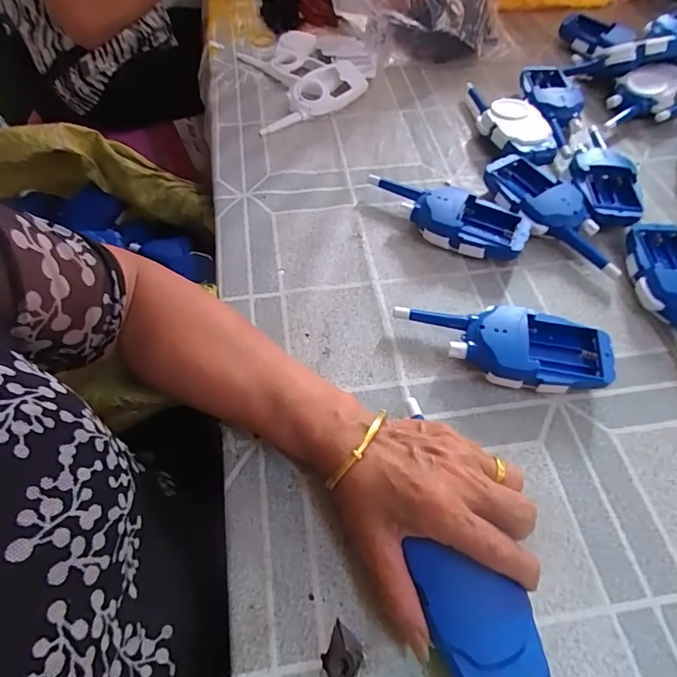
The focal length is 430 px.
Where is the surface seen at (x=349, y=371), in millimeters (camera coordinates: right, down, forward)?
(8, 26, 354)

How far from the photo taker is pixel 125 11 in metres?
0.588

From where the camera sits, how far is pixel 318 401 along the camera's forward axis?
291mm

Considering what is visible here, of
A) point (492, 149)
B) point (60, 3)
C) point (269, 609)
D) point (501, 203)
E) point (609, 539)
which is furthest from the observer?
point (60, 3)

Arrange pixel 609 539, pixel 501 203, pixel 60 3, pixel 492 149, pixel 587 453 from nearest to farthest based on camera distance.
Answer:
pixel 609 539 → pixel 587 453 → pixel 501 203 → pixel 492 149 → pixel 60 3

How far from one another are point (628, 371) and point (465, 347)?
5.31 inches

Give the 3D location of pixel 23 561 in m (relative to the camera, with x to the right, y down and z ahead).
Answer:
(-0.131, 0.092, 0.180)

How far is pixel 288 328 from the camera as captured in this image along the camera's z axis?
1.226ft

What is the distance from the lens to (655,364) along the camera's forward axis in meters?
0.360

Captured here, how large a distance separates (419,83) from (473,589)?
0.558 meters

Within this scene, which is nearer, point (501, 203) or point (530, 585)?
point (530, 585)

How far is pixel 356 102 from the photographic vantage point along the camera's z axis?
526 millimetres

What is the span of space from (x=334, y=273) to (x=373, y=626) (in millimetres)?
272

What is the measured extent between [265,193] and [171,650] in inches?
14.98

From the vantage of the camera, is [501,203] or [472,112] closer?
[501,203]

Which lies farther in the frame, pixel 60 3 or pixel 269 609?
pixel 60 3

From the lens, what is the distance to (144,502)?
0.280m

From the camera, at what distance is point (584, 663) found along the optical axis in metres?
0.262

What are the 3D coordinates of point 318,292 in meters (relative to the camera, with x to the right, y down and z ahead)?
(-0.019, -0.042, 0.392)

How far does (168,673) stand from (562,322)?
351 mm

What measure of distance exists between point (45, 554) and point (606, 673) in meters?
0.306

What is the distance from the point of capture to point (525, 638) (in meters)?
0.242

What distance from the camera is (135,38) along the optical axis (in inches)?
26.83
